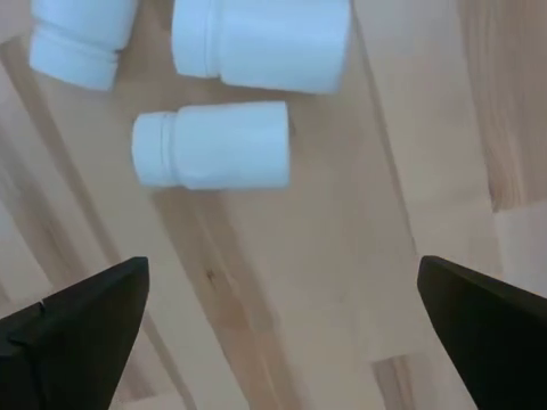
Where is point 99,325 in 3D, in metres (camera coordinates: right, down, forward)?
(-0.038, 0.026, 0.077)

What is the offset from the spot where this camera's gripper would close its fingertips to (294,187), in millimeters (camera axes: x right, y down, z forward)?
(8, -29, 95)

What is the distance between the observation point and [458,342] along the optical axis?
0.299ft

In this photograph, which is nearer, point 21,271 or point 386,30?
point 386,30

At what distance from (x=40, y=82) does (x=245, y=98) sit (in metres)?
0.109

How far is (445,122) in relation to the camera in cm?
19.3

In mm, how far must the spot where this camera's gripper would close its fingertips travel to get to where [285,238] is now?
105

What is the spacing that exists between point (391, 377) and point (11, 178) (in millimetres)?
266

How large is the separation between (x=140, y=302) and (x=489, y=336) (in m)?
0.084

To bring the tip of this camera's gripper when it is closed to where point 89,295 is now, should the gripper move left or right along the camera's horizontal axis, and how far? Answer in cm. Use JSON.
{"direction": "left", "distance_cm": 4.3}

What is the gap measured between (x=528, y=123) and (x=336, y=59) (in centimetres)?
11.4

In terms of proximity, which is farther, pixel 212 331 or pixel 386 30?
pixel 212 331

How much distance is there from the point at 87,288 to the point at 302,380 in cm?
20.5

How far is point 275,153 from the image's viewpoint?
0.529ft

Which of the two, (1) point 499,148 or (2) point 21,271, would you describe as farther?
(2) point 21,271

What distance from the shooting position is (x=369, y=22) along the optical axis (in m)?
0.178

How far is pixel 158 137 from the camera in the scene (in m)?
0.162

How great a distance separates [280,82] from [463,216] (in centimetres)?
12.8

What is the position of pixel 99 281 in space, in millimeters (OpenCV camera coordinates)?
(-41, 18, 83)

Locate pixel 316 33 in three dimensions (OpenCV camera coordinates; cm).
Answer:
(1.6, -6.6, 14.4)

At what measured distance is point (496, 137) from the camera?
0.195m

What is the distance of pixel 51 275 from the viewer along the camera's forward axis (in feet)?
0.737

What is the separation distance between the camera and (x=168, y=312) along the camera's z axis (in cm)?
23.2

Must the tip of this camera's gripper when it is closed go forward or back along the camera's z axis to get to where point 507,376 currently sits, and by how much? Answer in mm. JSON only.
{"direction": "back", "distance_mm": 33}

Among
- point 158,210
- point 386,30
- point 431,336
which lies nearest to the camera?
point 386,30

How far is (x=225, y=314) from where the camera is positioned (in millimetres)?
232

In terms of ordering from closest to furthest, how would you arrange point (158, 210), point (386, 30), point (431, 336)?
point (386, 30)
point (158, 210)
point (431, 336)
